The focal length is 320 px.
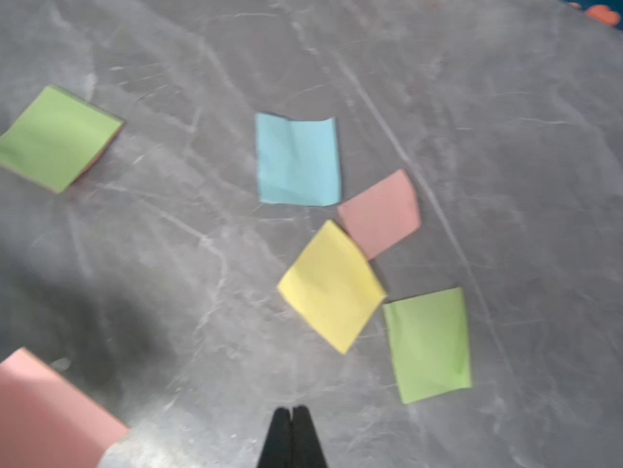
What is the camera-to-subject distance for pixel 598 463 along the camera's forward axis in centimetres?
28.2

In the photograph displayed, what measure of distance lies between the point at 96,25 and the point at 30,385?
29.6cm

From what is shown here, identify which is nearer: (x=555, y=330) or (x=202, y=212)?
(x=202, y=212)

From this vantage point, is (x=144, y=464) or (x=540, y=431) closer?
(x=144, y=464)

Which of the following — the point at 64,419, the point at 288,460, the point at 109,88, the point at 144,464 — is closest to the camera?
the point at 288,460

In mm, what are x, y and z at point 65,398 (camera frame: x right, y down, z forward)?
(-136, 85, 162)

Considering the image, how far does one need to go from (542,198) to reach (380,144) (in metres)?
0.158

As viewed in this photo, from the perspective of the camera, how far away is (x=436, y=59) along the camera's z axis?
33.8 cm

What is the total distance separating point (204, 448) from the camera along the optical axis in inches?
9.15

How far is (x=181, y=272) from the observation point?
0.838 feet

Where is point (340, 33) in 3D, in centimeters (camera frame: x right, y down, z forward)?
(2.7, -18.5, 32.8)

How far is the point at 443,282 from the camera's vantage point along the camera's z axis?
0.956 ft

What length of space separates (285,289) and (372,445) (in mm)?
133

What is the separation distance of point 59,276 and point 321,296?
214mm

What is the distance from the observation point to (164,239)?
0.259 meters

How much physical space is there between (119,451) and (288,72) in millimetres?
331

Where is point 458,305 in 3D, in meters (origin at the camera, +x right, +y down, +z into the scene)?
(0.123, 0.058, 0.286)

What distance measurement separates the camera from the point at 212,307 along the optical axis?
0.834 feet

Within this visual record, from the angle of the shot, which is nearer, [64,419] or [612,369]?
[64,419]

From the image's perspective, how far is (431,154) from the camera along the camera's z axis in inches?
12.40

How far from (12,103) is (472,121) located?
1.388ft

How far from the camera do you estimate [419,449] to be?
10.22 inches

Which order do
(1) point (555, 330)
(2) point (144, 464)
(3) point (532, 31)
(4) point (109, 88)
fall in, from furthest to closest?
(3) point (532, 31) → (1) point (555, 330) → (4) point (109, 88) → (2) point (144, 464)
